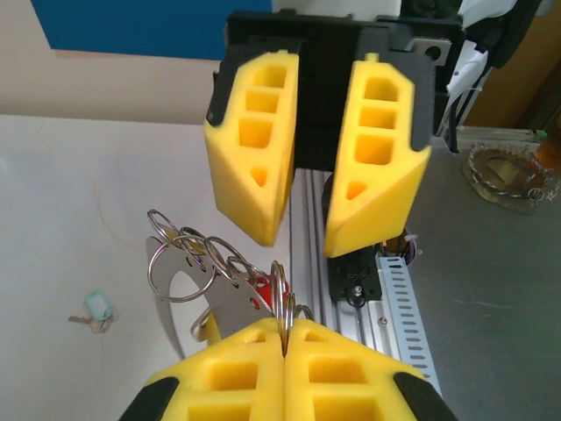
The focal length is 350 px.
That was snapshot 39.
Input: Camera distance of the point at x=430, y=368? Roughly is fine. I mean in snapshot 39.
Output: About 42 centimeters.
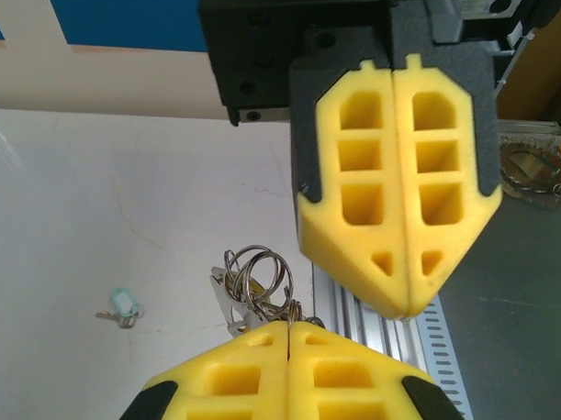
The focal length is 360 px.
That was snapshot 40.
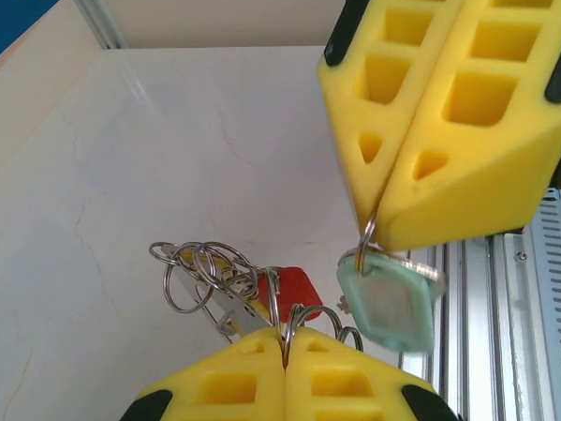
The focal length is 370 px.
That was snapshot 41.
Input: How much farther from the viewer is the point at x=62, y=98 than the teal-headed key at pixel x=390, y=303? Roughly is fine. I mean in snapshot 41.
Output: The point at x=62, y=98 is farther by 67 centimeters.
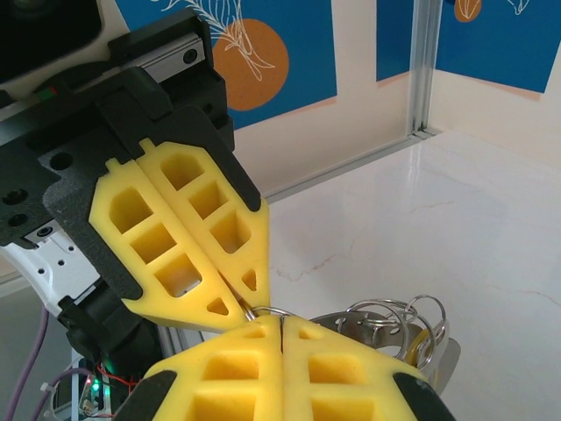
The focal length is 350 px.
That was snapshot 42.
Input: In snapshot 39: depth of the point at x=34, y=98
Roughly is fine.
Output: 71 centimeters.
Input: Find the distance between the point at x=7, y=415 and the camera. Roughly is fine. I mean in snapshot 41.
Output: 40 centimeters, roughly.
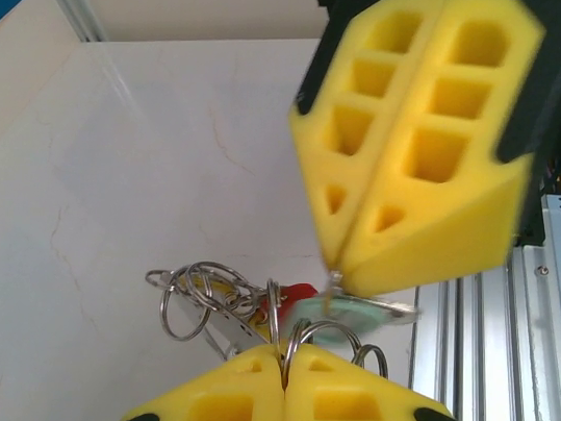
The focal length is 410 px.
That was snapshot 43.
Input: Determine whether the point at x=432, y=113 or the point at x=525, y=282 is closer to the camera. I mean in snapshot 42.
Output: The point at x=525, y=282.
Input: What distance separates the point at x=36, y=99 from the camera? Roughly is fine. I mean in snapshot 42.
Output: It's roughly 10 centimeters from the lens.
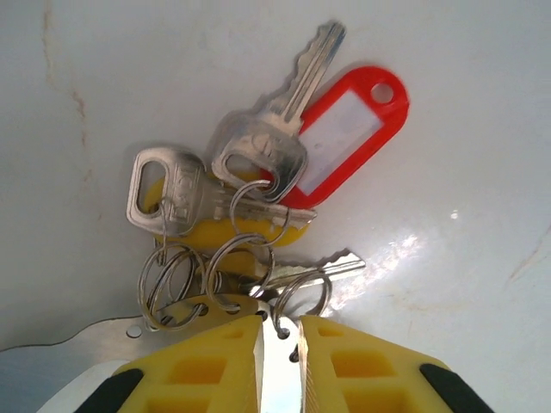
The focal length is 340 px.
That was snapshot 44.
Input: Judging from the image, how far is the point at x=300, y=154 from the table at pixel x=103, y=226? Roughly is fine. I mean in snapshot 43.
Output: Roughly 52 centimeters.
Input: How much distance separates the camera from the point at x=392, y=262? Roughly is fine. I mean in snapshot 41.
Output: It's about 8 centimeters away.
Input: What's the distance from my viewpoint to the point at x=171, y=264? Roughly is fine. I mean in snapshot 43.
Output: Roughly 49 centimeters.
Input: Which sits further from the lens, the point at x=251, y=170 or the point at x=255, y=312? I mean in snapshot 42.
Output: the point at x=251, y=170
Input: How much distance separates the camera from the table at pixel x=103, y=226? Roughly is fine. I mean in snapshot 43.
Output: Around 55 centimeters.
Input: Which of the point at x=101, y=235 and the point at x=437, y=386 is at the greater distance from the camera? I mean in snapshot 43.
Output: My answer is the point at x=101, y=235.
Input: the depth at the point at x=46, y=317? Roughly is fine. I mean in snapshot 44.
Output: Around 10 centimeters.
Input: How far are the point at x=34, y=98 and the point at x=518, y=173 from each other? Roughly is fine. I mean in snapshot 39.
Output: roughly 99 centimeters
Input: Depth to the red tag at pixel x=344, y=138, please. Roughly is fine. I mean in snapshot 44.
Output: I'd estimate 10 centimeters.
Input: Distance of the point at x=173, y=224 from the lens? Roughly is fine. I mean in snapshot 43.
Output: Maybe 53 centimeters.
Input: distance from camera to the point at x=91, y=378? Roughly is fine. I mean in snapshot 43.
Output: Close to 42 centimeters.
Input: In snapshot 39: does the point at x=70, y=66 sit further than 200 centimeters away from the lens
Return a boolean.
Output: false
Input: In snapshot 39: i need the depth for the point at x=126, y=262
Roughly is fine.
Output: 49 centimeters or so.
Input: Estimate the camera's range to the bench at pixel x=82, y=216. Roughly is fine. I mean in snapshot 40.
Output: I'd say 56 centimeters.
